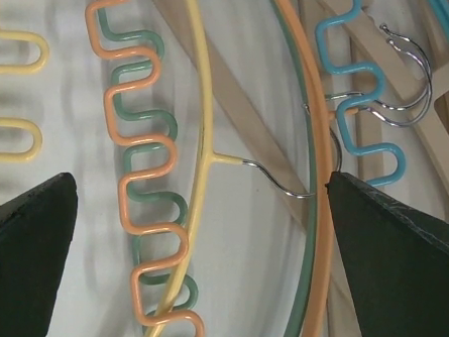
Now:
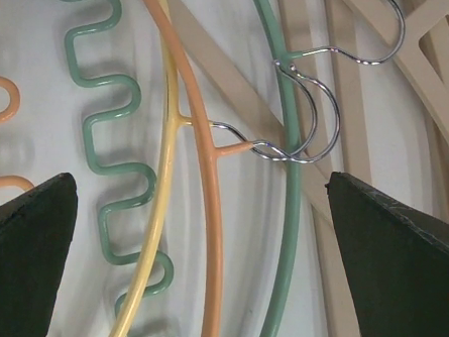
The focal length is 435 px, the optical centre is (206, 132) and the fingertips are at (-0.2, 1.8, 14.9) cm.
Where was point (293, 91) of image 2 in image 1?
[316, 138]
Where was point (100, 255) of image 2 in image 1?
[131, 279]
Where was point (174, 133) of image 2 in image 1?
[206, 167]
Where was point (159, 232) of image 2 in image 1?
[188, 257]
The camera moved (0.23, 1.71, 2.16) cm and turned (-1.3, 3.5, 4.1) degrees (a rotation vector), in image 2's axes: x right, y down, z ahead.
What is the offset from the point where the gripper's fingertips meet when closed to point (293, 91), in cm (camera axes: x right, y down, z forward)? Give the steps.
In image 1: (316, 138)
Lens distortion: small
Corrected for the turn = (316, 138) rotated by (1.3, -3.5, -4.1) degrees = (288, 121)
Disparity in y = 121 - 91 = 30 px
Pixels from centre = 121 - 132 = -11 px
Depth = (focal length × move down - pixels from centre × move ahead) / disparity = (435 × 1.71 - (-11) × 2.16) / 30 = (743.85 - (-23.76)) / 30 = 767.61 / 30 = 25.6 cm
Right of the camera = (x - centre x) × depth / focal length = (293 - 206) × 25.6 / 435 = 5.1 cm
Down from the camera = (y - centre y) × depth / focal length = (91 - 132) × 25.6 / 435 = -2.4 cm
Offset = (right, down, depth) - fingertips = (5.1, -2.4, 25.6) - (-0.2, 1.8, 14.9) = (5.3, -4.2, 10.7) cm
Between the fingers? no
